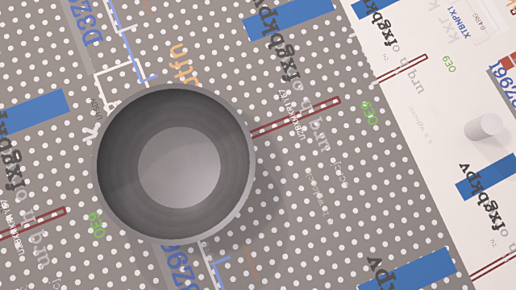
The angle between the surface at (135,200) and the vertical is 53 deg.
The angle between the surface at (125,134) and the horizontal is 46 deg.
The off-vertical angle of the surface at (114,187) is 38 deg.
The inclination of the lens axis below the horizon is 80 deg.
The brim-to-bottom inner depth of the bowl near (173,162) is 3.4 cm.
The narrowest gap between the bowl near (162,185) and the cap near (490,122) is 19.3 cm.
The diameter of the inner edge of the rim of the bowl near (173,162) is 12.0 cm.
